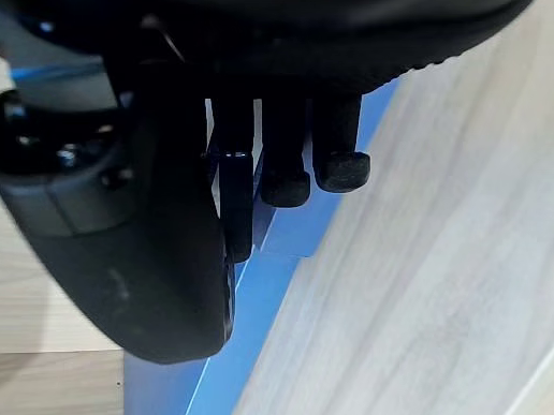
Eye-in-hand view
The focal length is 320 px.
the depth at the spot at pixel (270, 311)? 6.8 inches
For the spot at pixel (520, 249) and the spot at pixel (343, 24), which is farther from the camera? the spot at pixel (520, 249)
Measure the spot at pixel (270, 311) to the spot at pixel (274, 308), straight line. 0.1 inches
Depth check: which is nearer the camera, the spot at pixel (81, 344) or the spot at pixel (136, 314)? the spot at pixel (136, 314)
